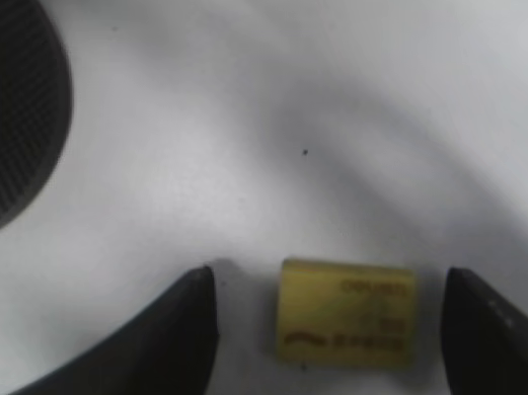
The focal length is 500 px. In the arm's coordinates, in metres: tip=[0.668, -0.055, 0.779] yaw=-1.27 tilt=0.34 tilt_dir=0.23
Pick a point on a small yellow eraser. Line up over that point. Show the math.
Small yellow eraser: at (344, 312)
Going straight down, the gripper lands at: (328, 316)
Error right in the image ≈ 0.004 m
Error up in the image ≈ 0.002 m
Image right, in the arm's axes = (cos(yaw), sin(yaw)) = (cos(-1.27), sin(-1.27)) = (0.296, -0.955)
Image up, in the arm's axes = (-sin(yaw), cos(yaw)) = (0.955, 0.296)
Move = error right × image right + error up × image up = 0.004 × (0.296, -0.955) + 0.002 × (0.955, 0.296) = (0.003, -0.003) m
Goal = tip + move = (0.668, -0.055) + (0.003, -0.003) = (0.671, -0.058) m
Distance to move = √(0.003² + (-0.003)²) = 0.004 m
Lined up already (within 0.02 m)? 0.004 < 0.02, so yes
